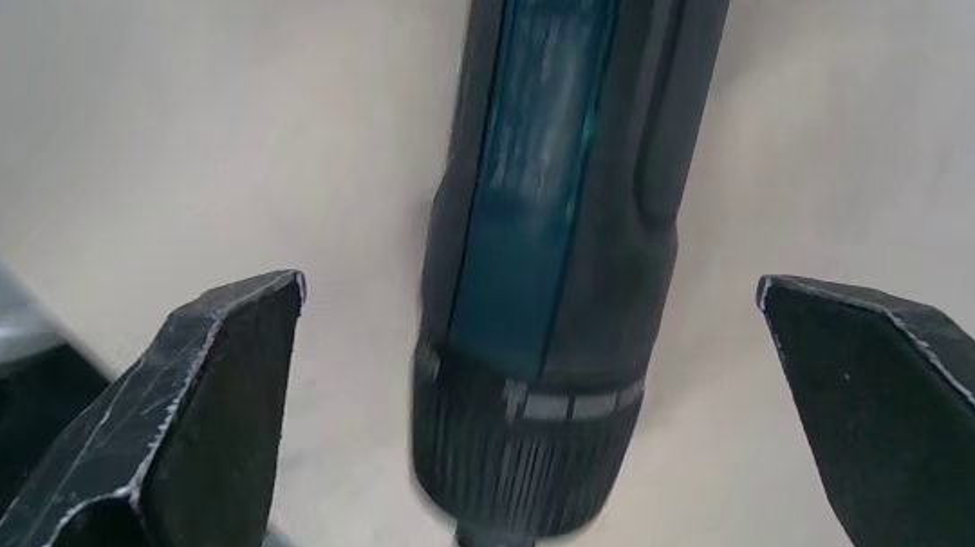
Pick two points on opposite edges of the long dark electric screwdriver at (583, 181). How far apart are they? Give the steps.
True size ~ 3.3 cm
Edges: (449, 152), (680, 203)
Size in the image = sqrt((680 - 449)**2 + (203 - 152)**2) = 237 px
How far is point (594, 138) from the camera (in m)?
0.09
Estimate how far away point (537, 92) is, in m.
0.09
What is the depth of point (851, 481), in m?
0.08
